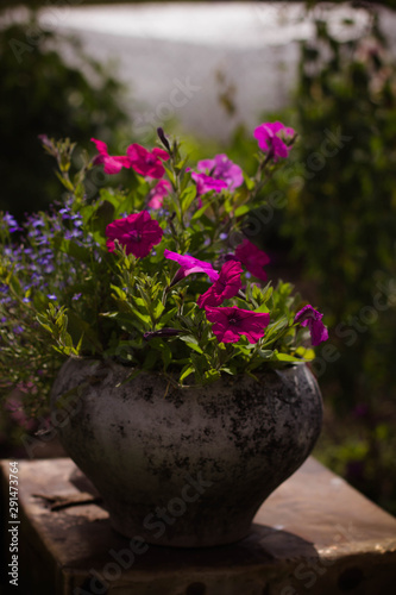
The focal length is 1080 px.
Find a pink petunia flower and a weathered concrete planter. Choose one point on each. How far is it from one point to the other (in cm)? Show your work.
Pink petunia flower: pixel (237, 324), depth ≈ 113.6 cm
Weathered concrete planter: pixel (188, 448), depth ≈ 119.5 cm
Offset in the image plane ≈ 14.8 cm
Depth offset = 119.5 − 113.6 = 5.9 cm
Distance = √(offset in the image plane² + depth offset²) = √(14.8² + 5.9²) = 15.9 cm
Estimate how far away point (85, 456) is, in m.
1.253
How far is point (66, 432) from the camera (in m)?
1.266
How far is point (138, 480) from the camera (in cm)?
122.3
